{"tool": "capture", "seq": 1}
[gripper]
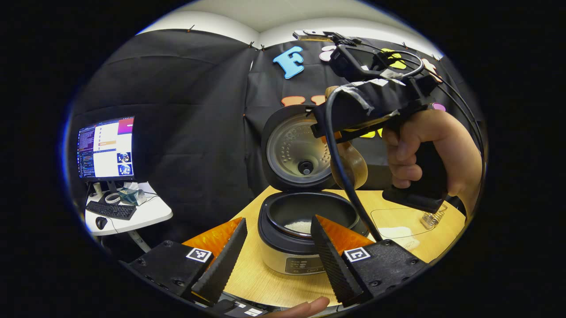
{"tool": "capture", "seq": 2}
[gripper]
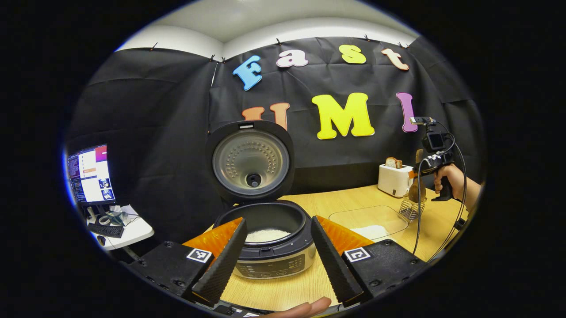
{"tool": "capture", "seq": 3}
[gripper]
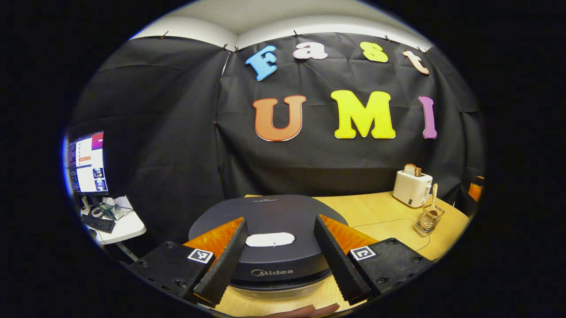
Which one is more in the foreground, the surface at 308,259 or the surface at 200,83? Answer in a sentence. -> Looking at the surface at 308,259 and the surface at 200,83, what sits nearer the lens is the surface at 308,259.
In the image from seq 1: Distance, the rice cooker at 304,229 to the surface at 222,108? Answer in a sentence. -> The actual distance between the rice cooker at 304,229 and the surface at 222,108 is close to 0.850 metres.
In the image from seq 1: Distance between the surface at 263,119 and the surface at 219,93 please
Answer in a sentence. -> In the real scene, the surface at 263,119 and the surface at 219,93 are separated by 0.359 metres, point to point.
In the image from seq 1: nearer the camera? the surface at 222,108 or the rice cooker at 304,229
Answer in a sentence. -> Looking at the surface at 222,108 and the rice cooker at 304,229, what sits nearer the lens is the rice cooker at 304,229.
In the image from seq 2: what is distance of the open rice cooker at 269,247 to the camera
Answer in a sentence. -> Along the camera's viewing axis, the open rice cooker at 269,247 is 0.176 metres out.
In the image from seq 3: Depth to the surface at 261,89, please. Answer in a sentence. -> From where the picture was taken, the surface at 261,89 is about 0.745 metres away.
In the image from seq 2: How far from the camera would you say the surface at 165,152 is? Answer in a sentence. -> The surface at 165,152 is at a depth of 0.619 metres.
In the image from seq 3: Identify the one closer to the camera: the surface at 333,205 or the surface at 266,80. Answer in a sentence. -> Of the surface at 333,205 and the surface at 266,80, the one in front from the camera's view is the surface at 333,205.
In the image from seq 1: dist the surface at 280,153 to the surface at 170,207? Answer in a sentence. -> From the surface at 280,153 to the surface at 170,207 it is 0.761 metres.
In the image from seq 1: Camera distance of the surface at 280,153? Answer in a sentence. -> From the lens, the surface at 280,153 is about 0.317 metres away.
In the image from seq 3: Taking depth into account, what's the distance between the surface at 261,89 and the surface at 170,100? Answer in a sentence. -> As the crow flies, the surface at 261,89 to the surface at 170,100 is 0.562 metres.
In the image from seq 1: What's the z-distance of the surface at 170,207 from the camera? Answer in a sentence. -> Relative to the camera, the surface at 170,207 sits at a depth of 0.574 metres.
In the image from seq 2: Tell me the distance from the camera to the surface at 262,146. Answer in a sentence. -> Judging by eye, the surface at 262,146 is 0.320 metres from the camera.
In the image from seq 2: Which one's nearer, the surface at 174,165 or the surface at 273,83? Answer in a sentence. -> Of the two, the surface at 174,165 and the surface at 273,83, the one nearest the camera is the surface at 174,165.
